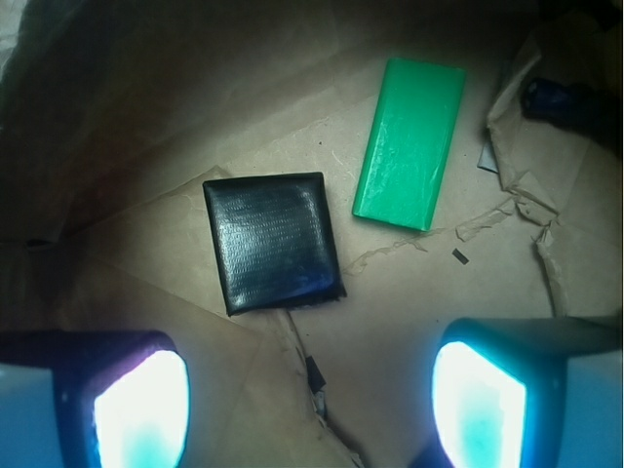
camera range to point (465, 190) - 0.128 m
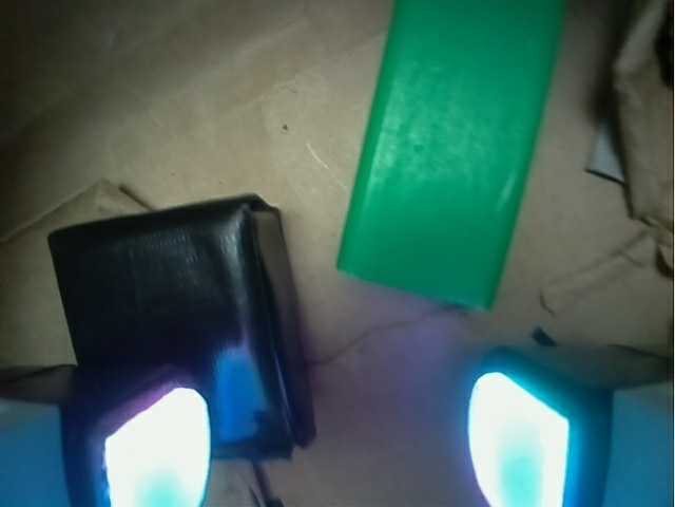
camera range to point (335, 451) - 0.076 m
